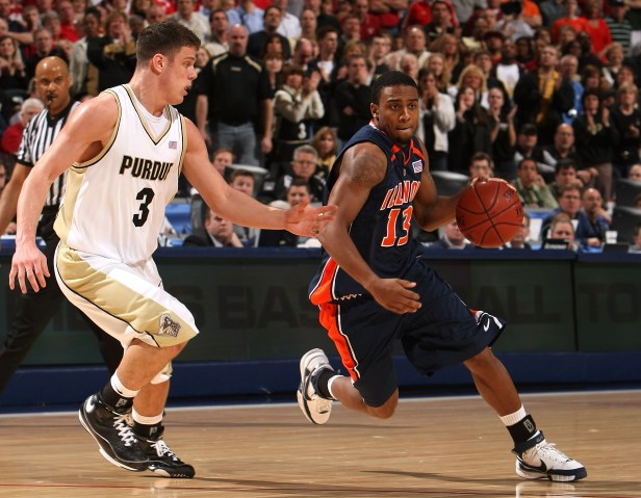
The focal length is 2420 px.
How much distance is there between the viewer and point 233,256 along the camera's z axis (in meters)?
19.5

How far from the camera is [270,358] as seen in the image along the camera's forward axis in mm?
19687

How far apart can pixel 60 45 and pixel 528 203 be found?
5609 mm

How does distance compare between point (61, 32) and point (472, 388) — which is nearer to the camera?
point (472, 388)

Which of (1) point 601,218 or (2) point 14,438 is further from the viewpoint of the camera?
(1) point 601,218

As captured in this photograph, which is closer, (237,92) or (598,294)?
(598,294)

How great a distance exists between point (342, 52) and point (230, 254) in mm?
10356

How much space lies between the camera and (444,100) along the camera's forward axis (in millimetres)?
27953

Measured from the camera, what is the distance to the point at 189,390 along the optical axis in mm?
19156

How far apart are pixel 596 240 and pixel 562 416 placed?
812 cm

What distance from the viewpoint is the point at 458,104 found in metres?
28.8

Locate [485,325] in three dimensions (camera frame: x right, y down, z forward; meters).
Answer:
(0.78, 0.36, 11.44)

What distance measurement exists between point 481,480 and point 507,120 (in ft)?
64.6

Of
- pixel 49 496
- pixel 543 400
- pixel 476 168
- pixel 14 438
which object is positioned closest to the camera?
pixel 49 496

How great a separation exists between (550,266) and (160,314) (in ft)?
37.5

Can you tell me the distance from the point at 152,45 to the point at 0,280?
302 inches

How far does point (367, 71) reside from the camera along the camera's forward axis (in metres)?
28.1

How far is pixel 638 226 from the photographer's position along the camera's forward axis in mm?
24062

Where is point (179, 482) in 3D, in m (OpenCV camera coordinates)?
(-0.63, 1.05, 10.80)

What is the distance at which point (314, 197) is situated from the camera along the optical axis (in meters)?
25.0

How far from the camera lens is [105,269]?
34.2 feet

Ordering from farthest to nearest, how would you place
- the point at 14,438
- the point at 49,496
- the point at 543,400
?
the point at 543,400 > the point at 14,438 > the point at 49,496

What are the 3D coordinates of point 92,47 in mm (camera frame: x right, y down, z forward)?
(-2388, -2110, 25266)
